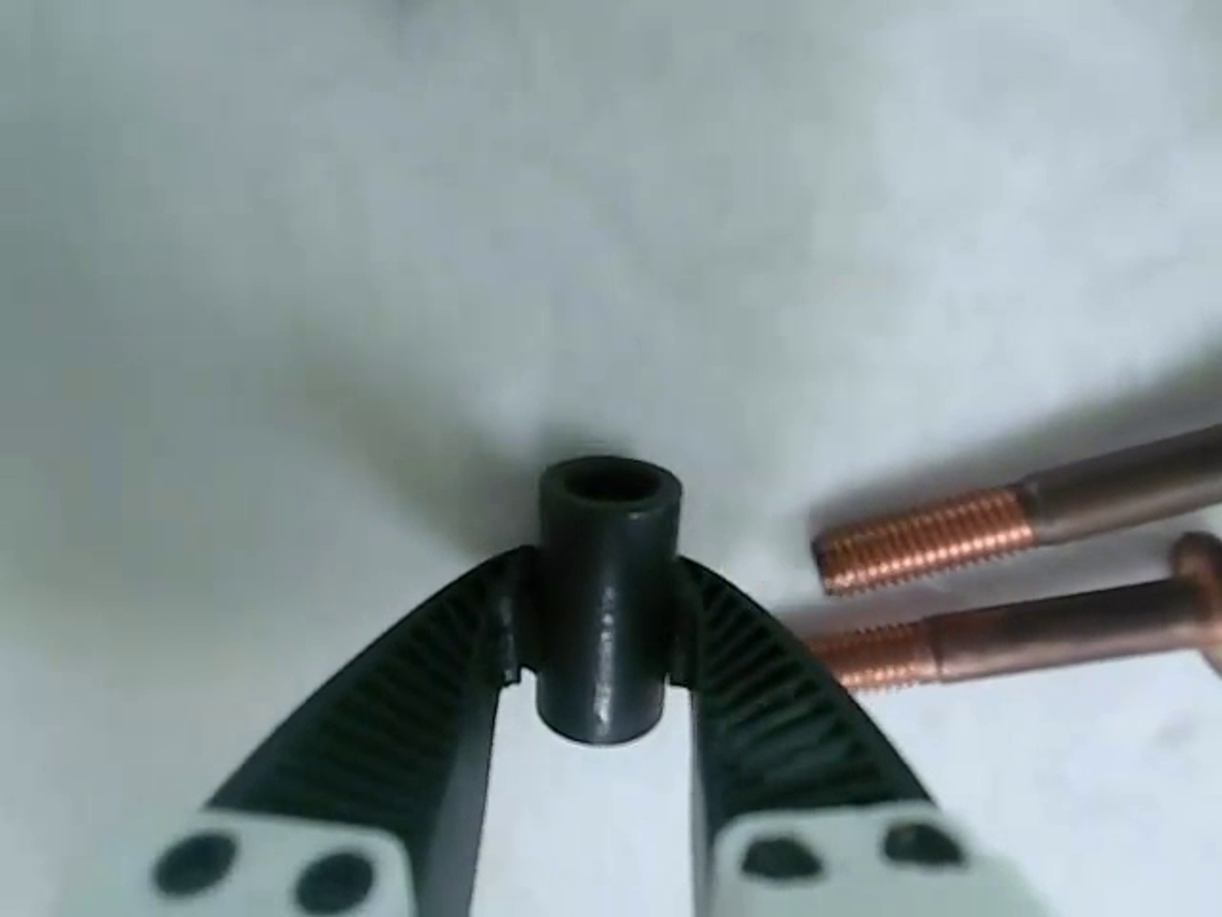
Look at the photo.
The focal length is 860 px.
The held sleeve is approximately 2.0 centimetres in width.
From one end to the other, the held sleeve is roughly 4.4 centimetres.
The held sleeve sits 12.4 centimetres from the camera.
